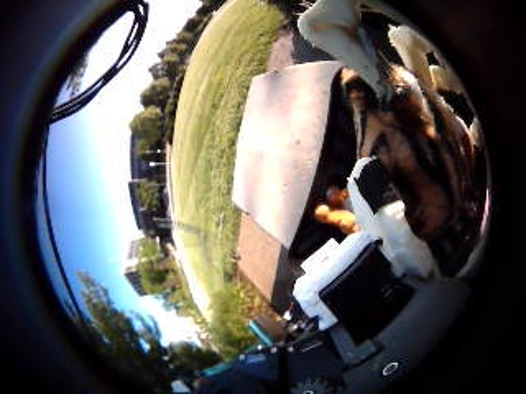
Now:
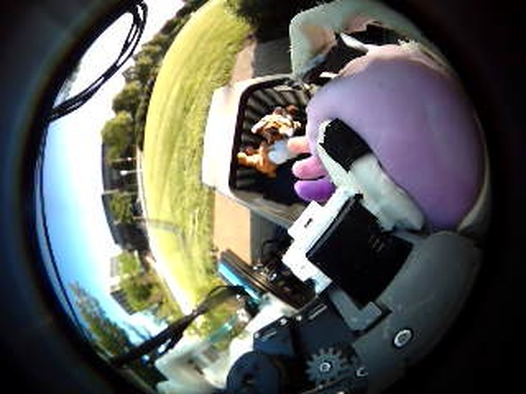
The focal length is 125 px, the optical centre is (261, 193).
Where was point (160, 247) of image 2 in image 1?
[181, 241]
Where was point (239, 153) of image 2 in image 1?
[320, 206]
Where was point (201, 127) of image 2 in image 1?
[231, 125]
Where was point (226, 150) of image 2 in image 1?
[272, 169]
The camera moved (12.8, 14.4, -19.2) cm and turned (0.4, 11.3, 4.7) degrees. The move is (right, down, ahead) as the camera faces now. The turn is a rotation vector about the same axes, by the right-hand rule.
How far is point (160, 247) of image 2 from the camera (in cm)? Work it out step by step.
In image 1: (181, 241)
Lens distortion: too large to triangulate
Depth by eye ≈ 356.6 cm
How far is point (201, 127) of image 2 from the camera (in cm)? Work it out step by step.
In image 1: (231, 125)
Lens distortion: too large to triangulate
Depth by eye ≈ 159.3 cm
